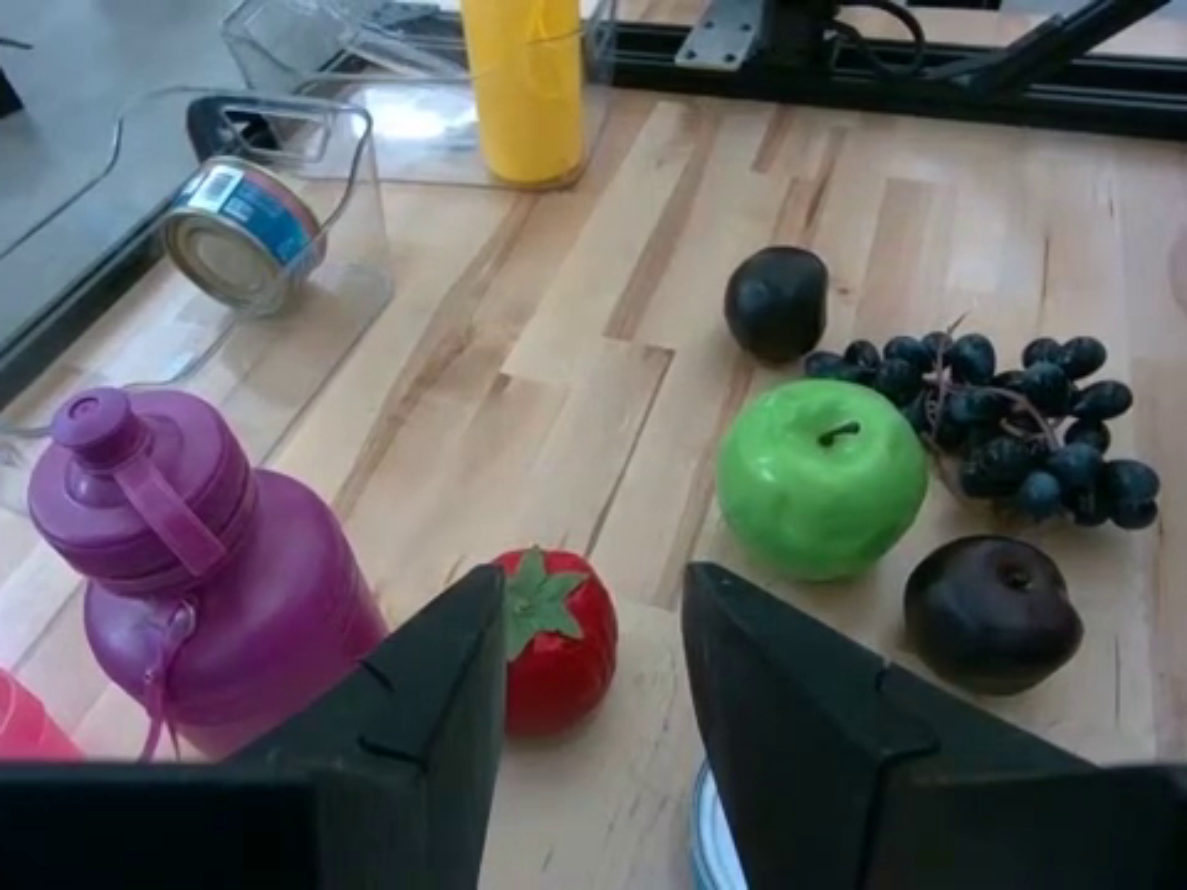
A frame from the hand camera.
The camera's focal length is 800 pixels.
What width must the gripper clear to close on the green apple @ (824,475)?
The green apple @ (824,475): about 80 millimeters.
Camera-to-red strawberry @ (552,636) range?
The depth is 273 millimeters.
